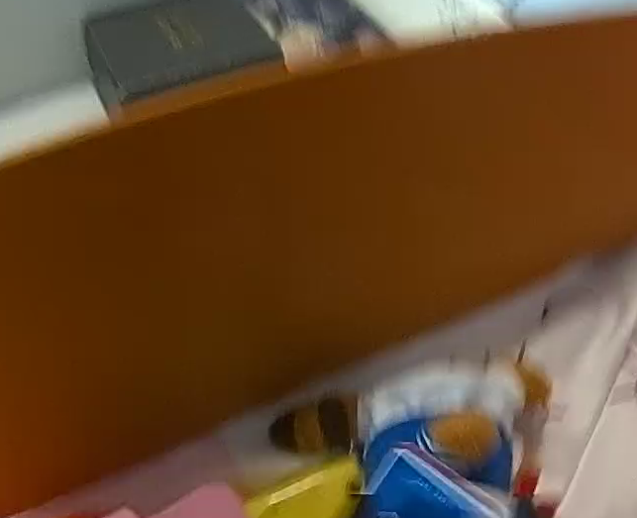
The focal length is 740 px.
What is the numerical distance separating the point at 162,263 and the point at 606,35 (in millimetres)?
119

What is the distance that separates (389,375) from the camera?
0.721 ft

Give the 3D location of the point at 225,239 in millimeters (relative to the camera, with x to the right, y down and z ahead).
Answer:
(-20, -4, 159)

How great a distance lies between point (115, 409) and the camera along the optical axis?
18.1 cm

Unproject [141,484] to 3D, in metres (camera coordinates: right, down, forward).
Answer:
(-0.052, 0.062, 0.198)

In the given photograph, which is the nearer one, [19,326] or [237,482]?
[19,326]

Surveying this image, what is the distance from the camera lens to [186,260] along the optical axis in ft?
0.518

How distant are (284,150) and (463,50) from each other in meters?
0.044

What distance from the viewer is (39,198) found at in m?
0.129

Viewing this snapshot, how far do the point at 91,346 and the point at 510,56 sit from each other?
11.4cm

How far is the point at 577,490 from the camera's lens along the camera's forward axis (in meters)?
0.197

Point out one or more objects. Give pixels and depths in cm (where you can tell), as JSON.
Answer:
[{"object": "orange box", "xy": [272, 271], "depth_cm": 17.4}, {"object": "dog plush", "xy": [451, 469]}]

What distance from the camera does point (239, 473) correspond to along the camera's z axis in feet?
0.656

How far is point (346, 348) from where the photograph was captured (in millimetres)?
213

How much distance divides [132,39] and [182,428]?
15.8 cm

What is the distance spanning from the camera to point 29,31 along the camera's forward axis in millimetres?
274

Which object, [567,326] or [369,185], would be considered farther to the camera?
[567,326]

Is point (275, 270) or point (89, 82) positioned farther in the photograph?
point (89, 82)
